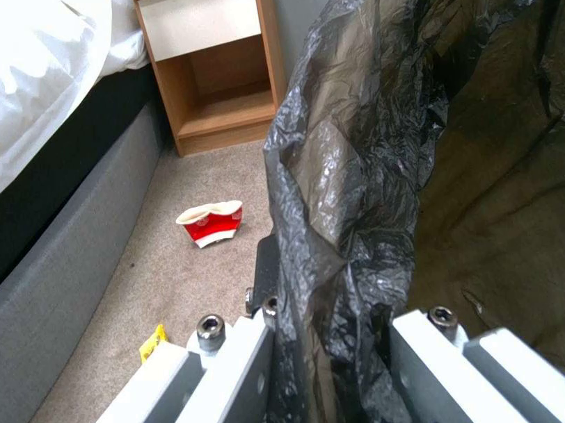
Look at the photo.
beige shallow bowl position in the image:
not in the image
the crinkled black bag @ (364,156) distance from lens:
12 cm
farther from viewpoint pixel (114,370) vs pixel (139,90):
pixel (139,90)
